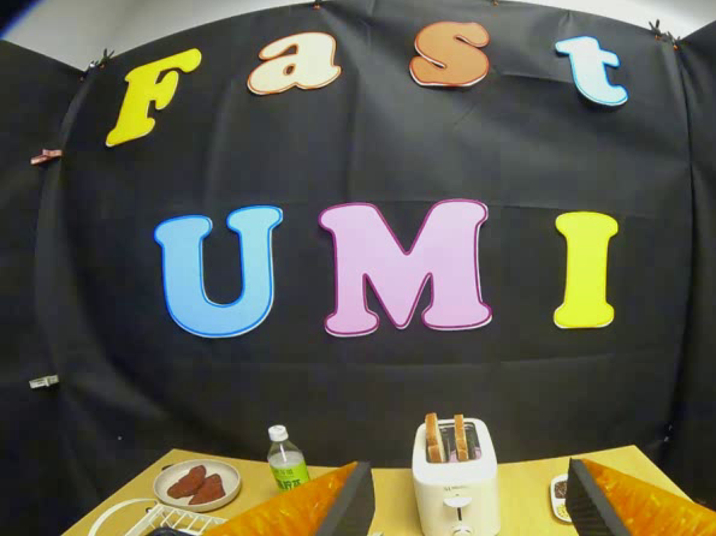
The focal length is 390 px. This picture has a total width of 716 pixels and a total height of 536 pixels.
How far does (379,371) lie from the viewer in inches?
31.56

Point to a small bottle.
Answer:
(285, 458)

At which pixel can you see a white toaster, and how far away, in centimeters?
[454, 478], 43.6 centimeters

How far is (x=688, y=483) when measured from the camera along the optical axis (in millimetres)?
621

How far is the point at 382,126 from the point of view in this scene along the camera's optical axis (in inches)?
32.70

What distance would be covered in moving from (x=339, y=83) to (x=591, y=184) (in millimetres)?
652

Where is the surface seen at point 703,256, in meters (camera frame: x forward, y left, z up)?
(0.713, -0.849, 0.064)

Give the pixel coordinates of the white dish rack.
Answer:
[143,525]

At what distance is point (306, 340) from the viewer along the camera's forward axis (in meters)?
0.822

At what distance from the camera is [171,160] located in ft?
2.874

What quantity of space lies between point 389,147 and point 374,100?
0.478 ft

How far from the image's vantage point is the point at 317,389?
0.816m

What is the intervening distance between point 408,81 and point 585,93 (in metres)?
0.442

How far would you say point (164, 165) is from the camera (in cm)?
87.8

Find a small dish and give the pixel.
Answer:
(561,501)

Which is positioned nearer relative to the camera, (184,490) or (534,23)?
(184,490)

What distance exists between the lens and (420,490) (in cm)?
44.4

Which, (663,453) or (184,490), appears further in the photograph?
(663,453)

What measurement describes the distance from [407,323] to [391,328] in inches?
1.36

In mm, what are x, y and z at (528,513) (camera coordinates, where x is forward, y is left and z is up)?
(482, -252, -465)
